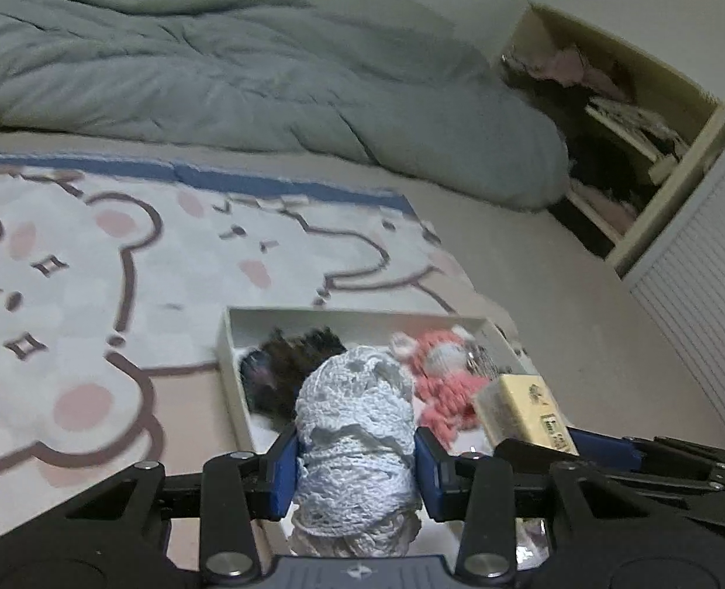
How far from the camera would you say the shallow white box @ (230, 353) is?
Around 311 mm.
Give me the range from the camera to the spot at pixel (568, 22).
Around 1183 mm.
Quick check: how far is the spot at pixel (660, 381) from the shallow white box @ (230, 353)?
Around 894 mm.
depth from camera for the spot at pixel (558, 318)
Around 747 mm.
